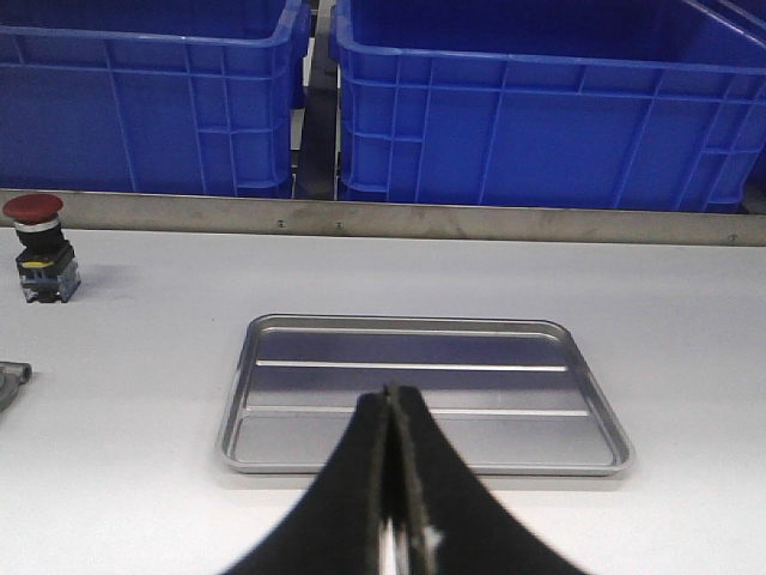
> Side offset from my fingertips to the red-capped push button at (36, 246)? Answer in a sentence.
It comes to 0.256 m left.
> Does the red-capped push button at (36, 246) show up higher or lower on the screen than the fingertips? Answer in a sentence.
The red-capped push button at (36, 246) is higher in the image.
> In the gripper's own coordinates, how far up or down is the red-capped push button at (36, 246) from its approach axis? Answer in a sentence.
You'd move 0.063 m down.
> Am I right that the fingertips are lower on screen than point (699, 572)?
No.
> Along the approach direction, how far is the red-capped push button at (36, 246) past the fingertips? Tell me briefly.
Something like 0.315 m.
